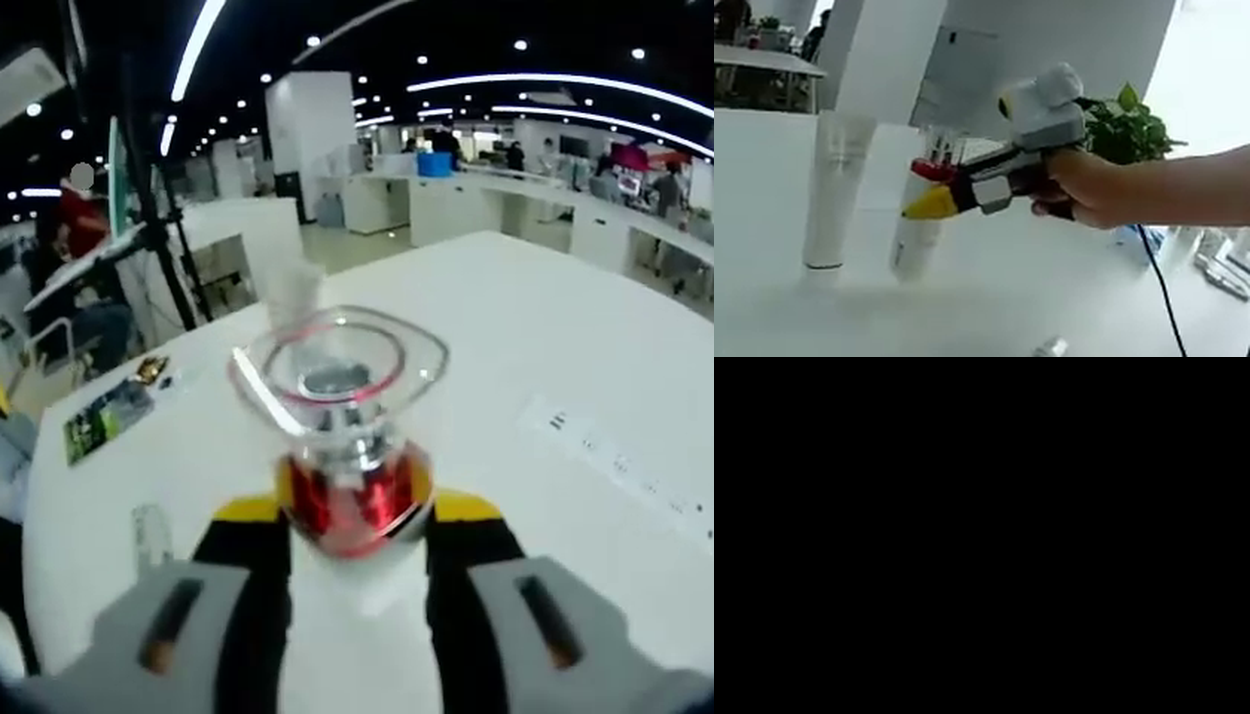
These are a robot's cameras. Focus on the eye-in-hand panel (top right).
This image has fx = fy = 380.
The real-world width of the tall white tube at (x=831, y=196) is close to 1.8 in.
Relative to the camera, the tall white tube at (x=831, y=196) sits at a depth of 13.4 in.
